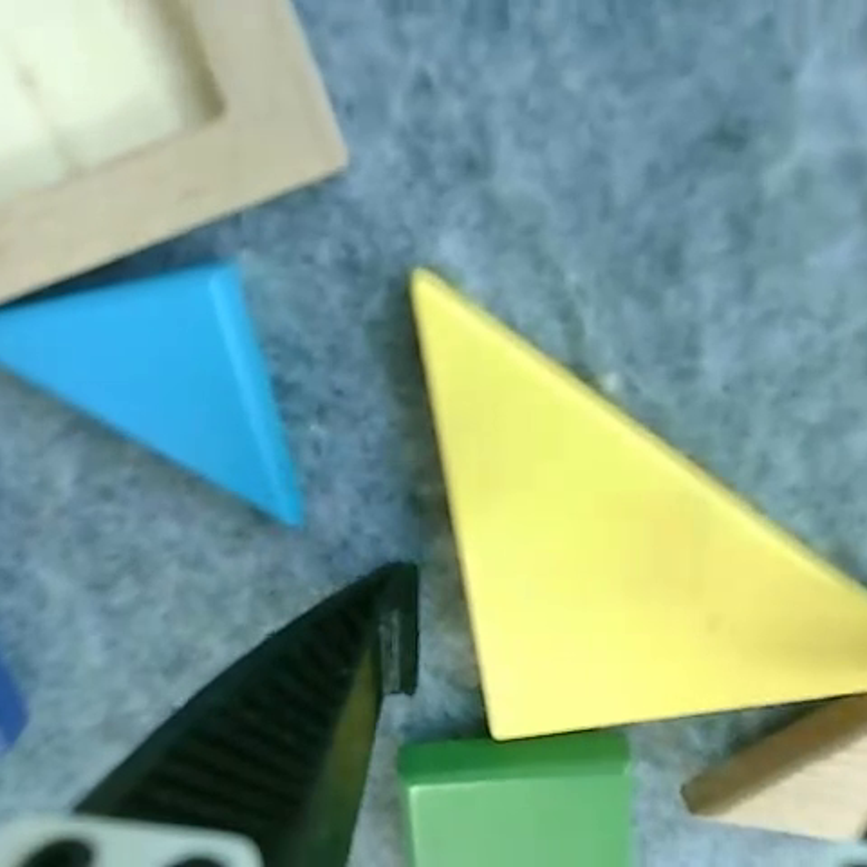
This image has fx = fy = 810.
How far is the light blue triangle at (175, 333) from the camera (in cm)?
10.1
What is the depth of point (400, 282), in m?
0.102
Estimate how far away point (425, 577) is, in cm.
11.8
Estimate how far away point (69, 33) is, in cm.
8.9
